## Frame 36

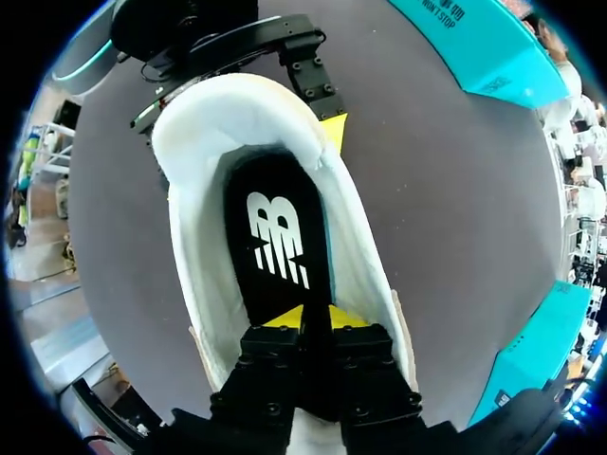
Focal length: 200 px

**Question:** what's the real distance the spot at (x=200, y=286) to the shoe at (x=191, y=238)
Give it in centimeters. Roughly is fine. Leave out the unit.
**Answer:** 2

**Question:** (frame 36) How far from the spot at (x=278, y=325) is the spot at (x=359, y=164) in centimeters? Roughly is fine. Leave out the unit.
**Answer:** 13

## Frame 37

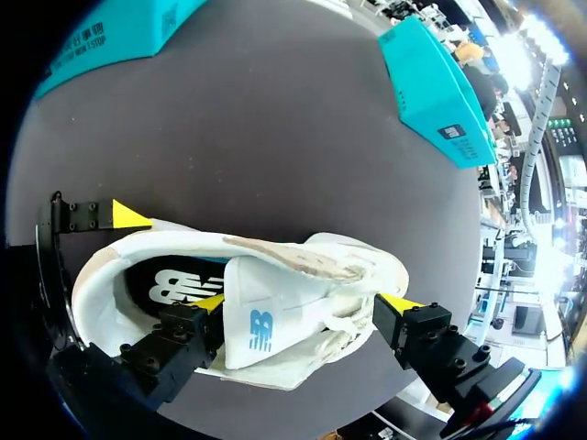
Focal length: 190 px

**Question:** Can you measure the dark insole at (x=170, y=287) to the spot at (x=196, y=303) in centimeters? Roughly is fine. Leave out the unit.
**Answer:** 5

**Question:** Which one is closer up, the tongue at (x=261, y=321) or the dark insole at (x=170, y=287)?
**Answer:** tongue

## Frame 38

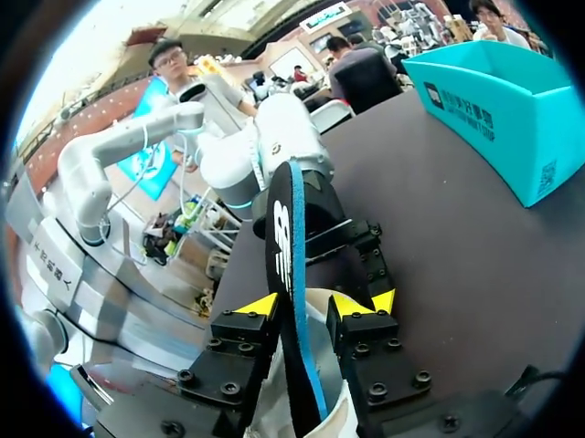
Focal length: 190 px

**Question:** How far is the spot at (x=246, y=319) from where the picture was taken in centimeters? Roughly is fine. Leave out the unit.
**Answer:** 8

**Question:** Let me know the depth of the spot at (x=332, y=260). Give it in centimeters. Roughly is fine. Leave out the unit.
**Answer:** 28

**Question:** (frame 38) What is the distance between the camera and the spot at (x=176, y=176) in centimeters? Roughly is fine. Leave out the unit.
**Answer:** 234

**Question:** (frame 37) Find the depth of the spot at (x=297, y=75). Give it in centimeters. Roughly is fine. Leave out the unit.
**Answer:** 20

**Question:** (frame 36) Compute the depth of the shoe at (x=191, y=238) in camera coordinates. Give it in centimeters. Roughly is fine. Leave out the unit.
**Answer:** 7

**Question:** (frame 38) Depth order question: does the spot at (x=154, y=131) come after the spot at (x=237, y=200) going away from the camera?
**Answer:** yes

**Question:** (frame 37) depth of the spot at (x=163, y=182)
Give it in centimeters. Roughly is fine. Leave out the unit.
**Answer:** 14

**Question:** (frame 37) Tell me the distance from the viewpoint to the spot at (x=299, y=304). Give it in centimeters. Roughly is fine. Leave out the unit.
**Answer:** 10

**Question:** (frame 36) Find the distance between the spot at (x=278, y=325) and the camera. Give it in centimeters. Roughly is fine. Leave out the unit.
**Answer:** 9

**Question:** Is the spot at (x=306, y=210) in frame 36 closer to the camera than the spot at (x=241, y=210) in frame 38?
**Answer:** yes

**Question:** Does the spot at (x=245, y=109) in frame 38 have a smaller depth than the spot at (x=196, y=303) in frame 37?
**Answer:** no

